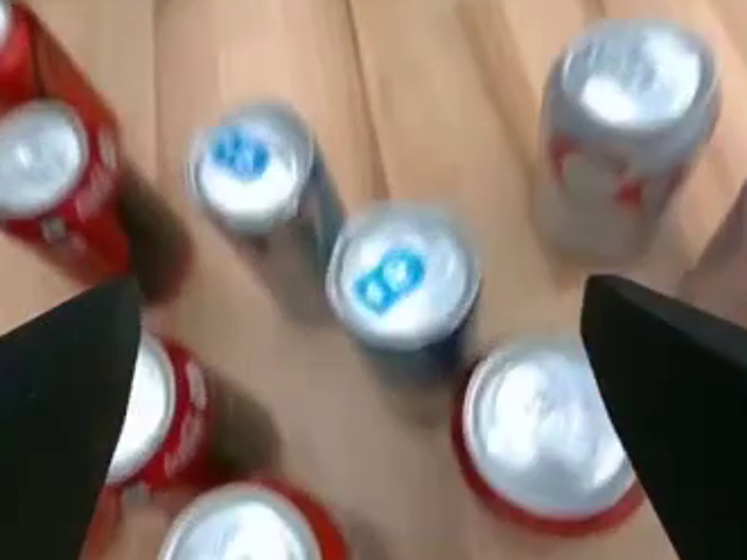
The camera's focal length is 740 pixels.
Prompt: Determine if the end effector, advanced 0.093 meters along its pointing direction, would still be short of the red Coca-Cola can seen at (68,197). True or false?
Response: true

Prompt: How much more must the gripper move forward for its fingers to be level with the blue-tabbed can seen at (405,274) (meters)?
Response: Still 0.12 meters.

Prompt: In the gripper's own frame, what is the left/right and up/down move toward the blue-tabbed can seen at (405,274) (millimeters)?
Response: The sideways and vertical offset from the gripper's axis to the blue-tabbed can seen at (405,274) is 24 millimeters to the right and 61 millimeters down.

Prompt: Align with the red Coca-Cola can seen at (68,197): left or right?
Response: I'm going with left.

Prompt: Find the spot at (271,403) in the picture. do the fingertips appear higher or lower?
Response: The fingertips are higher in the picture.

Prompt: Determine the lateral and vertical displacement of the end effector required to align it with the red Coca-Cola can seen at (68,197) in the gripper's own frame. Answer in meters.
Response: The sideways and vertical offset from the gripper's axis to the red Coca-Cola can seen at (68,197) is 0.11 meters to the left and 0.06 meters down.

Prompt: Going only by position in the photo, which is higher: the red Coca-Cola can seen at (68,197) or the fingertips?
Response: The red Coca-Cola can seen at (68,197) is higher in the photo.

